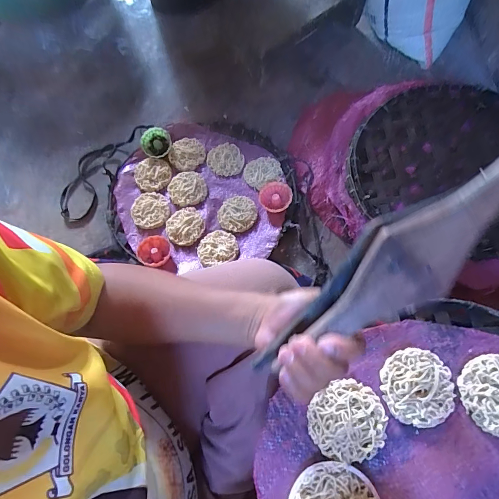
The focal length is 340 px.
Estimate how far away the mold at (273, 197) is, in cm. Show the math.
Edge pixels: (258, 197), (292, 197)
Real span ≈ 6.6 cm
Span in pixels = 292 - 258 = 34 px
Depth = focal length · real span / span in pixels = 340 · 6.6 / 34 = 66.0 cm
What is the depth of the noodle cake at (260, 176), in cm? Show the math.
Edge pixels: (244, 180), (280, 164)
Real span ≈ 8.0 cm
Span in pixels = √((280 - 244)² + (180 - 164)²) = 39 px
Depth = focal length · real span / span in pixels = 340 · 8.0 / 39 = 69.7 cm
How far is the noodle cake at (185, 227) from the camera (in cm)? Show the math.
Edge pixels: (165, 226), (205, 226)
Real span ≈ 7.7 cm
Span in pixels = 205 - 165 = 40 px
Depth = focal length · real span / span in pixels = 340 · 7.7 / 40 = 65.5 cm
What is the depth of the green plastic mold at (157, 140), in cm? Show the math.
Edge pixels: (140, 142), (171, 142)
Real span ≈ 6.8 cm
Span in pixels = 171 - 140 = 31 px
Depth = focal length · real span / span in pixels = 340 · 6.8 / 31 = 74.6 cm
